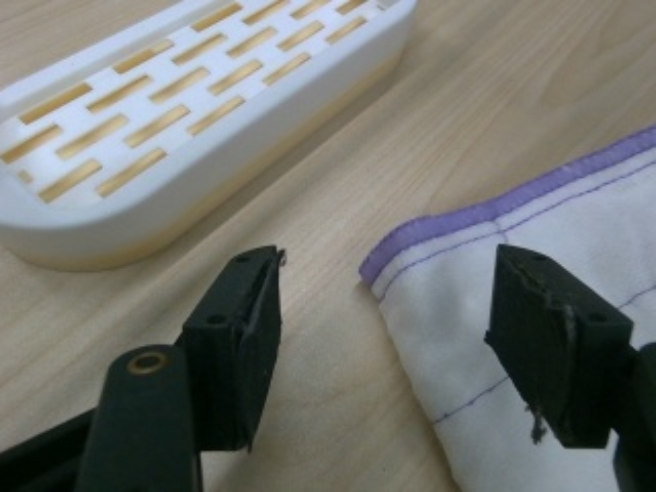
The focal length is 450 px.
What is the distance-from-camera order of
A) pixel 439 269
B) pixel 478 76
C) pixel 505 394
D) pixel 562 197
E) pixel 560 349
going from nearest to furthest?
pixel 560 349 → pixel 505 394 → pixel 439 269 → pixel 562 197 → pixel 478 76

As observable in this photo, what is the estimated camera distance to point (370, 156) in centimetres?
15.5

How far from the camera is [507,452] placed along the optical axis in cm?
9.4

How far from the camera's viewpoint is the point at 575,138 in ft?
0.55

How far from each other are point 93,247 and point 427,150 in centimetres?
11.0

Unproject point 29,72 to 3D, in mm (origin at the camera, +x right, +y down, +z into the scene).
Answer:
(-103, -60, 159)

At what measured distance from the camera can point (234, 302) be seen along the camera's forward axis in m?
0.08

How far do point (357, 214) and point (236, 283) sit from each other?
0.225 feet

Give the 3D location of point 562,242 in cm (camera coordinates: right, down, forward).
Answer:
(7.0, -0.1, 12.9)

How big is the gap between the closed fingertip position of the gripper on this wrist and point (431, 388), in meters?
0.03

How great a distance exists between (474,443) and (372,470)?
0.03 meters

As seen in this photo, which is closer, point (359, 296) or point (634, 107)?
point (359, 296)

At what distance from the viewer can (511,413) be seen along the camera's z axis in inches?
3.77

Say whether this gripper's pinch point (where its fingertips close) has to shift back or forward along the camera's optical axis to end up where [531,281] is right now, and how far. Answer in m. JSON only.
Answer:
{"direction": "back", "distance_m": 0.035}

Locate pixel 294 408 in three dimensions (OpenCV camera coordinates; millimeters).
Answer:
(-8, 42, 115)

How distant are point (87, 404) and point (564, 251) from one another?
135mm

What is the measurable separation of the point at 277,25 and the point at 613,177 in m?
0.13

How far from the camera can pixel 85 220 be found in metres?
0.11

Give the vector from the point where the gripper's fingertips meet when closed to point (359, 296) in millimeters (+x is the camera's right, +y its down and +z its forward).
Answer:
(-6, 7, 18)

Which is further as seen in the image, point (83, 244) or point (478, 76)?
point (478, 76)

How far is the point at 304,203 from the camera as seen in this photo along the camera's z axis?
144 mm

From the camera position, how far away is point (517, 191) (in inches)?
5.54

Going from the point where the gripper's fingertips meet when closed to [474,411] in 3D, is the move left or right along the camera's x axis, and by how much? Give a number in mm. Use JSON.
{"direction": "right", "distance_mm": 21}

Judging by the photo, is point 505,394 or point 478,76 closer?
point 505,394

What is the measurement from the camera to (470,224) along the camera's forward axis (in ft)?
0.41

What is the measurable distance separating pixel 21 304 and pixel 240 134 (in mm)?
74

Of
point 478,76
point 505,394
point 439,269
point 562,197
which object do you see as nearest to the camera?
point 505,394
